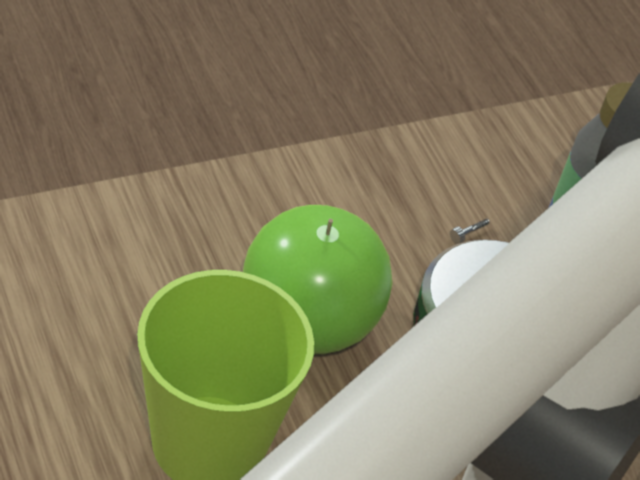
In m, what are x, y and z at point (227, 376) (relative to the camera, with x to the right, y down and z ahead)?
(-0.047, 0.069, 0.770)

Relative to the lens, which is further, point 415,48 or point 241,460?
point 415,48

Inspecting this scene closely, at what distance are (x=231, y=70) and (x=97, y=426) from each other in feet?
4.974

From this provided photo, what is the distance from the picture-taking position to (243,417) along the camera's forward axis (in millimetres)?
682

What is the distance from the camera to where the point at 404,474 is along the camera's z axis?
1.543 feet

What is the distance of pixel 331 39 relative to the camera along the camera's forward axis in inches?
91.27

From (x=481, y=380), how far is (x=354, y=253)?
0.963 feet

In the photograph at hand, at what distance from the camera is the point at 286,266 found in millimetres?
766

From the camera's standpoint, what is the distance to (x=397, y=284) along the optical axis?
2.804 feet

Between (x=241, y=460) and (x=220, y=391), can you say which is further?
(x=220, y=391)

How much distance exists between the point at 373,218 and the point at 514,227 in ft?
0.279

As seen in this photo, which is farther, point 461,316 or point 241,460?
point 241,460

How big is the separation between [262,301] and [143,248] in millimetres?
136

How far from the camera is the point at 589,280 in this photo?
49.7 cm

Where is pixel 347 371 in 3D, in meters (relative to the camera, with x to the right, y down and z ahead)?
(0.015, 0.070, 0.809)

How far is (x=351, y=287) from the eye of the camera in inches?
30.15

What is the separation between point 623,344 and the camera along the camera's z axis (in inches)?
21.69

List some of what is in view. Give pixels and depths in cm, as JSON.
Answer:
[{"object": "bolt", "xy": [461, 234], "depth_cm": 87.6}]
